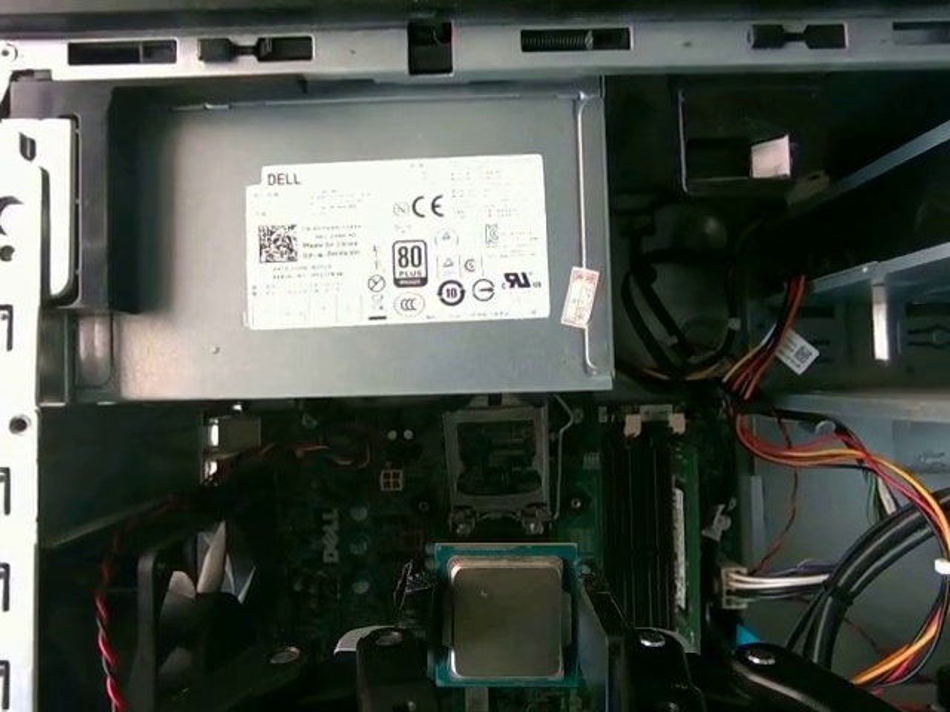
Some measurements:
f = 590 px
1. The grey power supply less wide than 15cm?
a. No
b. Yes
b
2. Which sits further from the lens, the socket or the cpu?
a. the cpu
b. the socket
b
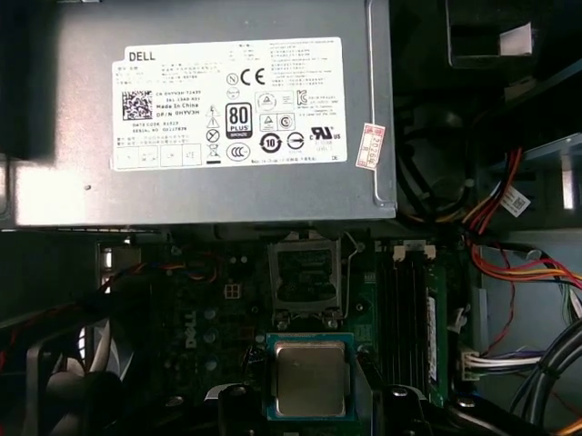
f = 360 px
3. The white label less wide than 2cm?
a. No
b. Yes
a
